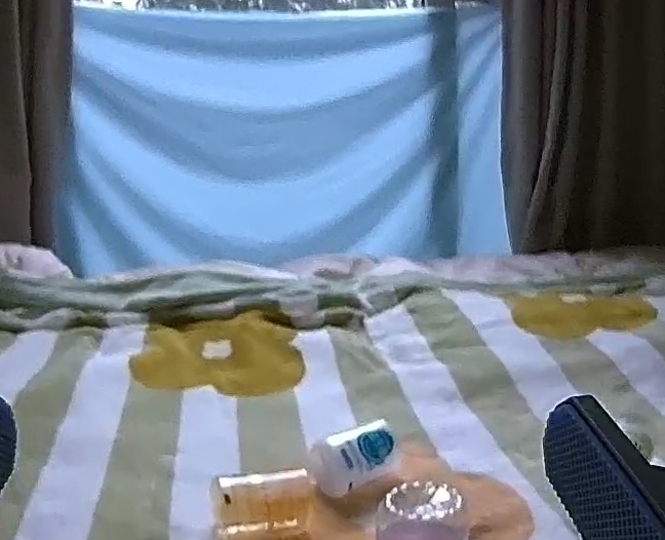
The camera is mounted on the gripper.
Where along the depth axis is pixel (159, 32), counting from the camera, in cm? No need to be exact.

It's roughly 140 cm from the lens.

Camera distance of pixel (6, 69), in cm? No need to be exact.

Looks like 117 cm.

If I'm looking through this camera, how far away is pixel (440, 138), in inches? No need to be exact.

It's 62 in away.

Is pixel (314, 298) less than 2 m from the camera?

yes

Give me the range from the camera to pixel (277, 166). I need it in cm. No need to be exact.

The camera is 152 cm from pixel (277, 166).

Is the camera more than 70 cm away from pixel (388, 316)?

yes

